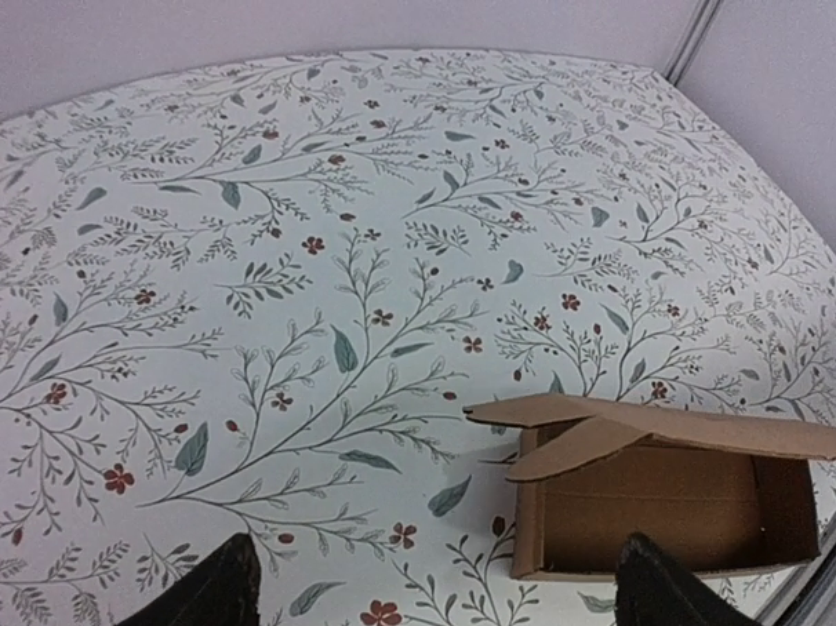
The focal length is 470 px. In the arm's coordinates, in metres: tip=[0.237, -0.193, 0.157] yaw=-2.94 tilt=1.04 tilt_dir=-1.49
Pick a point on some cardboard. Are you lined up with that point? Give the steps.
Cardboard: pixel (715, 486)
Spot straight below the gripper: (376, 587)
Error right in the picture ≈ 0.227 m
Error up in the picture ≈ 0.054 m
Picture right, in the arm's axes = (cos(yaw), sin(yaw)) = (cos(-2.94), sin(-2.94)) = (-0.980, -0.200)
Picture up, in the arm's axes = (-sin(yaw), cos(yaw)) = (0.200, -0.980)
Move = error right × picture right + error up × picture up = 0.227 × (-0.980, -0.200) + 0.054 × (0.200, -0.980) = (-0.212, -0.098) m
Target = tip + move = (0.237, -0.193) + (-0.212, -0.098) = (0.025, -0.291) m
Length of the move = √((-0.212)² + (-0.098)²) = 0.234 m
Lined up (within 0.02 m)? 0.234 ≥ 0.02, so no
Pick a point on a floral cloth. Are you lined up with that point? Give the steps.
Floral cloth: pixel (271, 262)
Spot straight below the gripper: (376, 587)
Error right in the picture ≈ -0.089 m
Error up in the picture ≈ 0.204 m
Picture right, in the arm's axes = (cos(yaw), sin(yaw)) = (cos(-2.94), sin(-2.94)) = (-0.980, -0.200)
Picture up, in the arm's axes = (-sin(yaw), cos(yaw)) = (0.200, -0.980)
Move = error right × picture right + error up × picture up = -0.089 × (-0.980, -0.200) + 0.204 × (0.200, -0.980) = (0.128, -0.182) m
Target = tip + move = (0.237, -0.193) + (0.128, -0.182) = (0.365, -0.375) m
Length of the move = √(0.128² + (-0.182)²) = 0.223 m
Lined up (within 0.02 m)? 0.223 ≥ 0.02, so no
